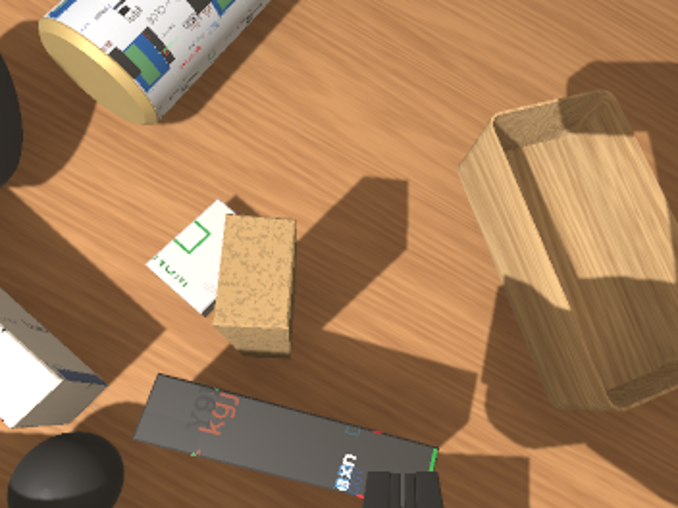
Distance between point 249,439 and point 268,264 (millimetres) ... 73
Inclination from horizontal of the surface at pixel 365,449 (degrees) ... 0
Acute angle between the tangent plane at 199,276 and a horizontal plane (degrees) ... 0
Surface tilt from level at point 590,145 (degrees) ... 90
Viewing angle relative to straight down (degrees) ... 17
